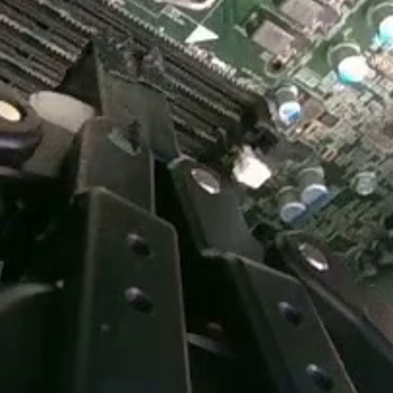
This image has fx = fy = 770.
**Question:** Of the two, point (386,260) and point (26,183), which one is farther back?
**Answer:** I'd go with point (386,260).

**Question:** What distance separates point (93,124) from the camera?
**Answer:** Looks like 12.1 centimeters.

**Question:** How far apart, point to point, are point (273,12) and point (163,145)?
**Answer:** I get 8.6 centimeters.

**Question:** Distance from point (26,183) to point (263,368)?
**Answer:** Straight line: 4.3 centimeters.

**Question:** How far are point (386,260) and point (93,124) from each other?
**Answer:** About 16.5 centimeters.

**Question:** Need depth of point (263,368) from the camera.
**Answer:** It's about 8.7 centimeters away.

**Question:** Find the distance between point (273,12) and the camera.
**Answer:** Maybe 20.5 centimeters.

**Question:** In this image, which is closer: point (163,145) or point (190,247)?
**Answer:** Point (190,247) is nearer the lens.

